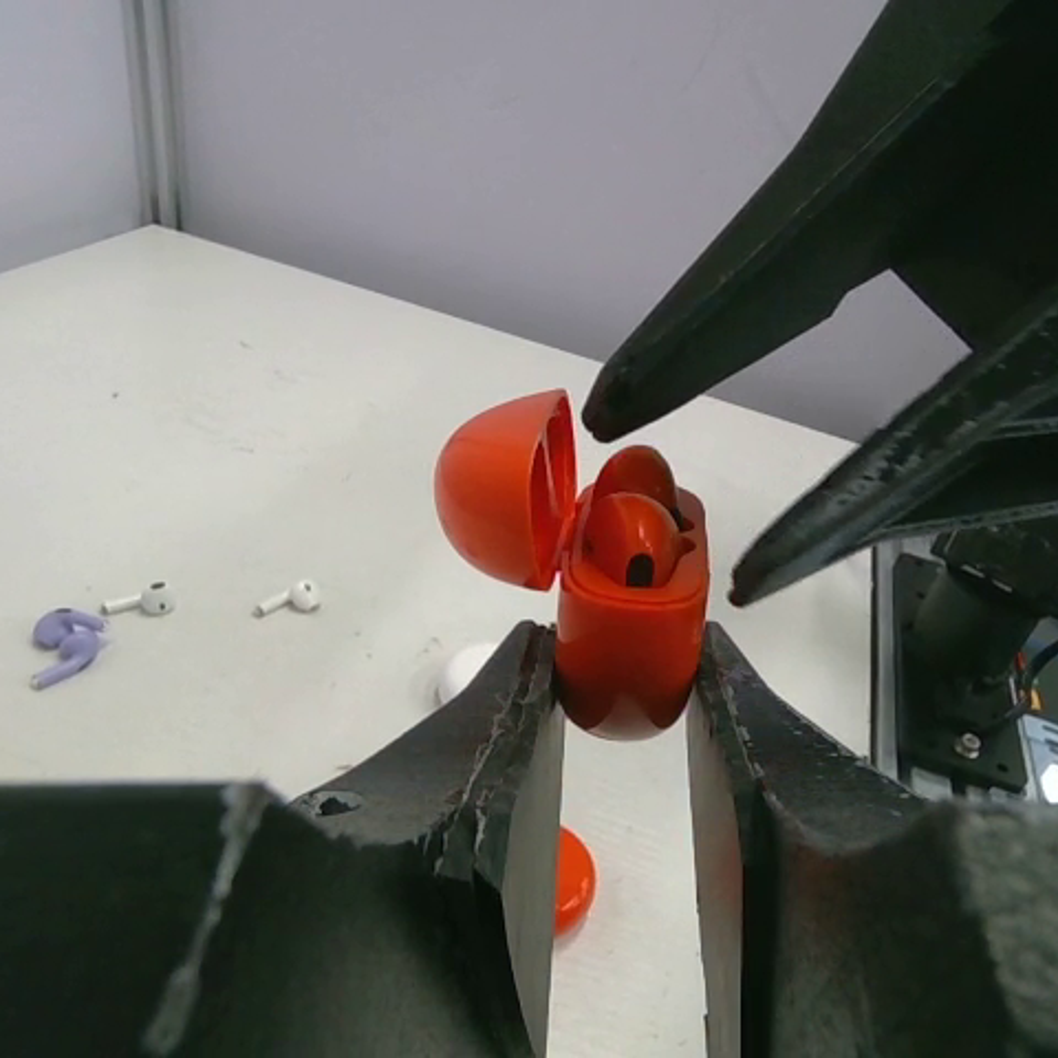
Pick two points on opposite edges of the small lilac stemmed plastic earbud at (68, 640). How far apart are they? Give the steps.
Physical span ≈ 3.2 cm
Edges: (67, 677), (70, 608)
Span in pixels = √((70 - 67)² + (677 - 608)²) = 69 px
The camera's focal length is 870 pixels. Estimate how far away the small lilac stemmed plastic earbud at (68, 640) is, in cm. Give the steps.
Depth = focal length · physical span / span in pixels = 870 · 3.2 / 69 = 40.3 cm
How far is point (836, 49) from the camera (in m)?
0.65
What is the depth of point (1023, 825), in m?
0.03
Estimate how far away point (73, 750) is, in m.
0.35
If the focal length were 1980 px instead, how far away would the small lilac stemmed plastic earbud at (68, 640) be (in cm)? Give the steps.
Depth = focal length · physical span / span in pixels = 1980 · 3.2 / 69 = 91.8 cm
